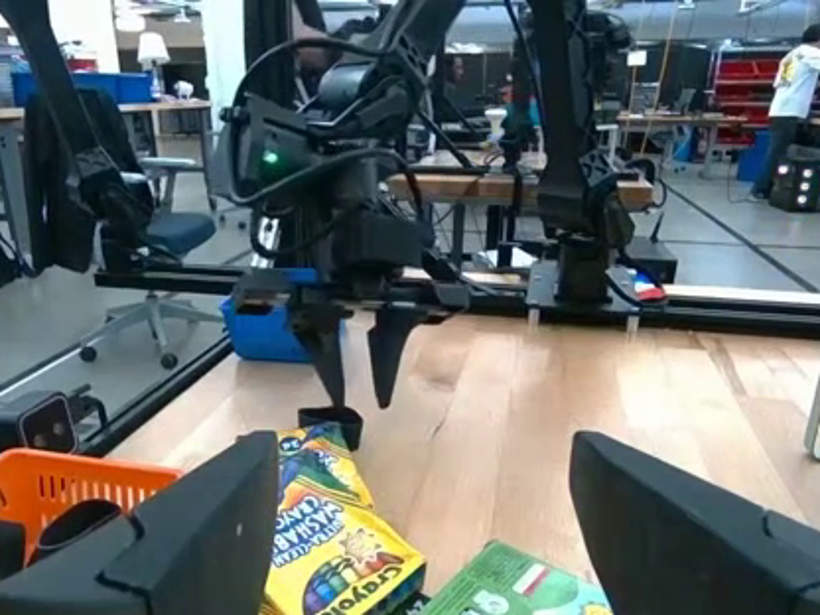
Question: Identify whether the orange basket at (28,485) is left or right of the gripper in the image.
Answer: left

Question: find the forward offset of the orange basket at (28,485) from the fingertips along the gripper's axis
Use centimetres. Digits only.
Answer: 18.8

